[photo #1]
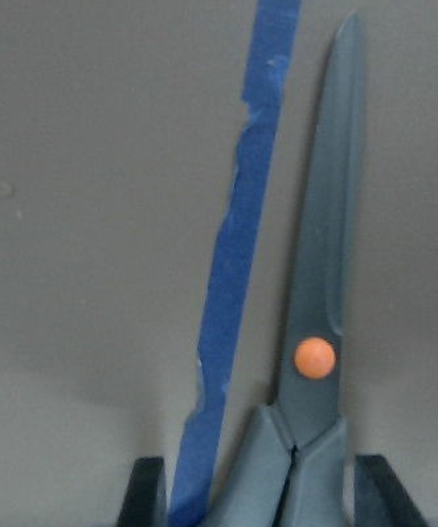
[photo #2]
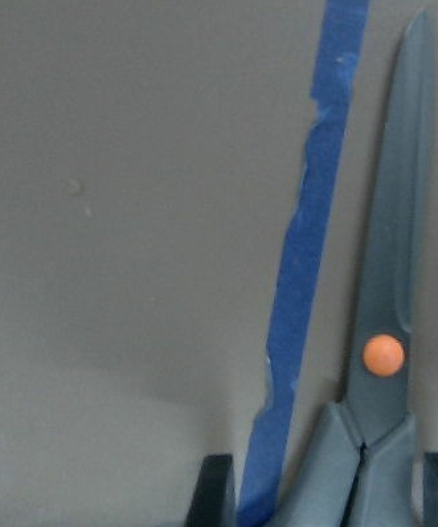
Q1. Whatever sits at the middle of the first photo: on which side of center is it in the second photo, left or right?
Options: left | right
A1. right

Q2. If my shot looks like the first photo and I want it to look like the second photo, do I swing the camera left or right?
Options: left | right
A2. left

